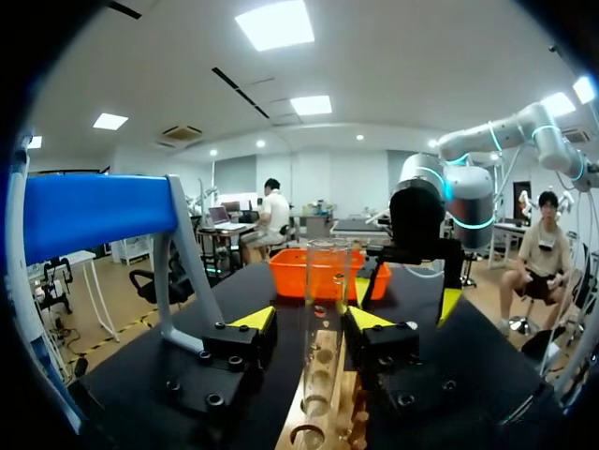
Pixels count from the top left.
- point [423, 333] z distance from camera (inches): 12
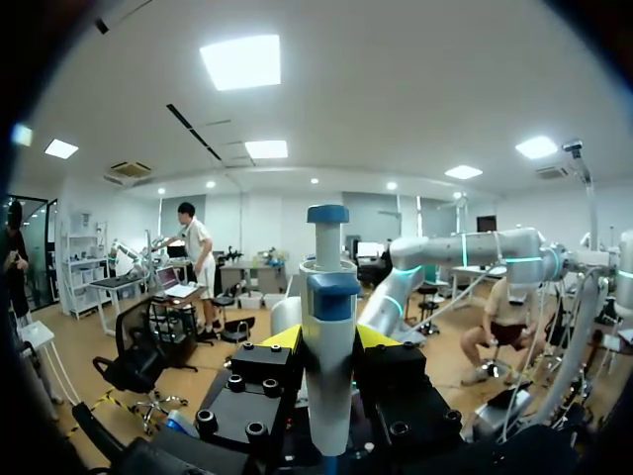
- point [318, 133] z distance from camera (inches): 98
